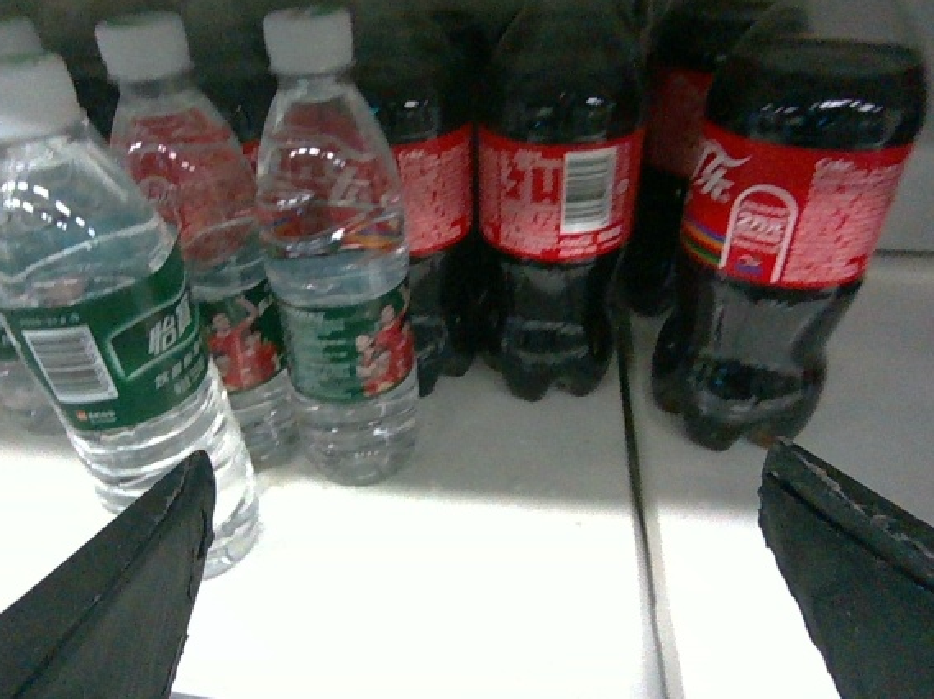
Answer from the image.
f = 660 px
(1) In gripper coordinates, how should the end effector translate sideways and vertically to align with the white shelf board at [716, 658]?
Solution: 10.2 centimeters right and 16.7 centimeters down
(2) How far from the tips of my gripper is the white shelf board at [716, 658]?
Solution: 21.0 centimeters
